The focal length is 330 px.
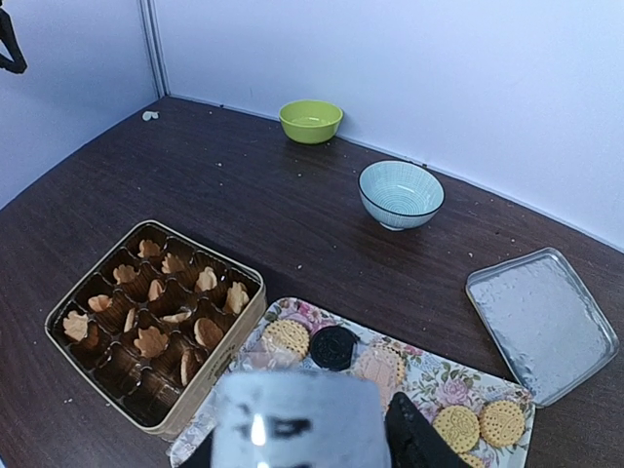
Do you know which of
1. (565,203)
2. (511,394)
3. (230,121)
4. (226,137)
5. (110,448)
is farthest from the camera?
(230,121)

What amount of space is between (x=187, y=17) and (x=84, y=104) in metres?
0.311

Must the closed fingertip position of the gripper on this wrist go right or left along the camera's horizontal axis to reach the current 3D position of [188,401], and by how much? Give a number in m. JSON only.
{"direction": "left", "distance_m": 0.107}

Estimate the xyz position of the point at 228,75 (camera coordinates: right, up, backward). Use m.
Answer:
(-0.194, 0.343, -0.657)

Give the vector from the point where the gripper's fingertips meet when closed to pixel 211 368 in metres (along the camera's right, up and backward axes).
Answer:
(-0.091, -0.060, -0.161)

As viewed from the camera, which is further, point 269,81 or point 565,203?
point 269,81

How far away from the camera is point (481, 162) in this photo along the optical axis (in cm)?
51.1

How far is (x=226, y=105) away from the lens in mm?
726

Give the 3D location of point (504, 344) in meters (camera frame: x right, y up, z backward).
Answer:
(0.209, -0.126, -0.314)

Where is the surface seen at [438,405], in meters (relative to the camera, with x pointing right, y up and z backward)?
(0.115, -0.165, -0.271)

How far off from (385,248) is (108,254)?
33.3 cm

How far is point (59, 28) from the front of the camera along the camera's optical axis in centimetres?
45.5

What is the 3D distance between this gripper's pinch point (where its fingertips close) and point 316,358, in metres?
0.213

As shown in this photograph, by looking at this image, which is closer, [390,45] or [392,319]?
[392,319]

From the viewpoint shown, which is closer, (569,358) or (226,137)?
(569,358)

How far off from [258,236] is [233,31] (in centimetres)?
45.3

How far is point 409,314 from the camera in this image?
347 mm

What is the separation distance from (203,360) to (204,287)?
0.085 m

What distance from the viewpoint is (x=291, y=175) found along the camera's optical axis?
1.681 ft

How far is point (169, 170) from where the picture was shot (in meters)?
0.521

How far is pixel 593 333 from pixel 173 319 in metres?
0.500

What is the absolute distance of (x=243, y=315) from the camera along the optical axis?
280 mm

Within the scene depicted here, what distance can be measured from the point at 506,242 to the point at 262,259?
34.1cm

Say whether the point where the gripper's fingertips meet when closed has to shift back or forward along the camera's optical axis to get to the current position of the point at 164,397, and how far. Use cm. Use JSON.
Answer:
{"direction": "forward", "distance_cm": 14.4}

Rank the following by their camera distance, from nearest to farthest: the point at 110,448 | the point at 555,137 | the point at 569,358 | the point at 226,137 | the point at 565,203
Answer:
the point at 110,448 < the point at 569,358 < the point at 555,137 < the point at 565,203 < the point at 226,137

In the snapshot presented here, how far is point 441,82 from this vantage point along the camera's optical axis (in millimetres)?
463

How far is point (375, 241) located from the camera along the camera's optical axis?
0.420 m
